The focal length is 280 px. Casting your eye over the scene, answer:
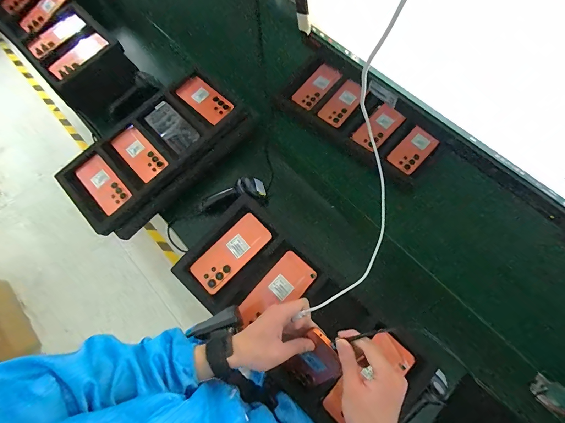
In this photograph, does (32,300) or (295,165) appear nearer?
(295,165)

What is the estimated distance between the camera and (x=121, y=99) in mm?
915

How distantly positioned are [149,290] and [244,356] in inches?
77.25

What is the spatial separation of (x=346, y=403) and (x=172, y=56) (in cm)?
174.4

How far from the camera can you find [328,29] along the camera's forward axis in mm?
342

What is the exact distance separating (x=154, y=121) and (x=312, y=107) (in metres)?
0.461

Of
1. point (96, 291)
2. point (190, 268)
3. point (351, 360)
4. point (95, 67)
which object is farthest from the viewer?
point (96, 291)

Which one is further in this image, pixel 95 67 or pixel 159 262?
pixel 159 262

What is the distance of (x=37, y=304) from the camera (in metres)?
1.744

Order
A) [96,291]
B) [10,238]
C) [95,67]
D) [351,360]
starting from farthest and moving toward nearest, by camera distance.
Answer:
[96,291] → [10,238] → [95,67] → [351,360]

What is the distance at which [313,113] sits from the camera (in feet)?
2.737

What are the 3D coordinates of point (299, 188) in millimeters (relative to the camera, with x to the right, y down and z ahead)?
(46, -64, 763)

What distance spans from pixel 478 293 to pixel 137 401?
717mm

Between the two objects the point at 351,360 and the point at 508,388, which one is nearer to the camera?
the point at 351,360

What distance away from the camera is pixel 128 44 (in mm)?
1377

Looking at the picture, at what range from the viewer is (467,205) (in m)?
0.683

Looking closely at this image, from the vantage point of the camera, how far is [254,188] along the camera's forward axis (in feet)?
2.447

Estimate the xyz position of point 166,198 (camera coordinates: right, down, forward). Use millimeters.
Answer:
(-316, -38, 773)

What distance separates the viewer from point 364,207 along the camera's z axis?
68.4cm

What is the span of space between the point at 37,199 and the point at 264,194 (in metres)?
1.860

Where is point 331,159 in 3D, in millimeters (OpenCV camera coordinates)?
(139, -149, 783)

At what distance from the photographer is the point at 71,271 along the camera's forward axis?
186.1 centimetres

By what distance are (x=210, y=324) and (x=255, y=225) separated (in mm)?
228
